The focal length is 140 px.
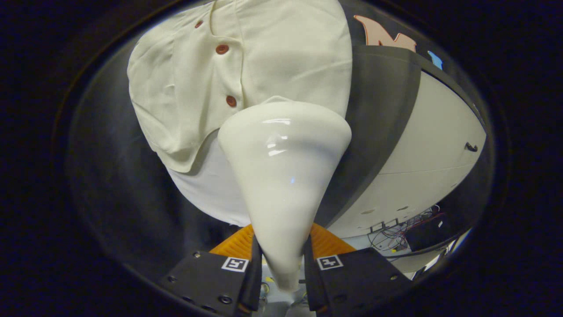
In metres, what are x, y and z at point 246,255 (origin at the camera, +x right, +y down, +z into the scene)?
(-0.027, 0.076, 0.075)

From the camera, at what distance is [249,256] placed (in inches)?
2.93

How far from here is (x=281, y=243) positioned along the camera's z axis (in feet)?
0.285

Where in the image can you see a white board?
[433, 145]

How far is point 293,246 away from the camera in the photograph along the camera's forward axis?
0.087 metres

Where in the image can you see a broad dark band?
(378, 127)

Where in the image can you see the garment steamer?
(283, 175)

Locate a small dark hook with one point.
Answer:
(471, 147)

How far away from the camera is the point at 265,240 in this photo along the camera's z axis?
0.090 meters

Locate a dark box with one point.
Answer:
(424, 235)

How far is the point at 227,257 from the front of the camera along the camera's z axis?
0.063 metres

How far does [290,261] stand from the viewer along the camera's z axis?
0.084 metres

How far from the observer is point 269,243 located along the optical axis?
0.088 meters

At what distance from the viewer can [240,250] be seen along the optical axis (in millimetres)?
80

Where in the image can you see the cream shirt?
[246,66]
